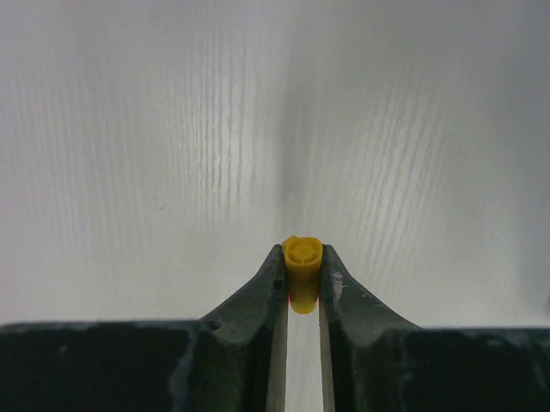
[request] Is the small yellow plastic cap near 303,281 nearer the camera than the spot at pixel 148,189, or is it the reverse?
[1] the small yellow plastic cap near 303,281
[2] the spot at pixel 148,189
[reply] [1]
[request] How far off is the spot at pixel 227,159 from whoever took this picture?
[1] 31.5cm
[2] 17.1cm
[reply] [2]
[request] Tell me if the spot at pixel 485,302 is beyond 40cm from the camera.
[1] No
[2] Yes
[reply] [1]
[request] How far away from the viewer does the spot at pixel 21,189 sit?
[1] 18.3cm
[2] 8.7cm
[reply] [1]
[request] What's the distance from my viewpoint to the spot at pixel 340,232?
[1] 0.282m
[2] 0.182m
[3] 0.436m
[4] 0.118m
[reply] [2]
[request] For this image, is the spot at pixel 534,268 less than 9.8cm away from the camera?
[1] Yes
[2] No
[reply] [2]
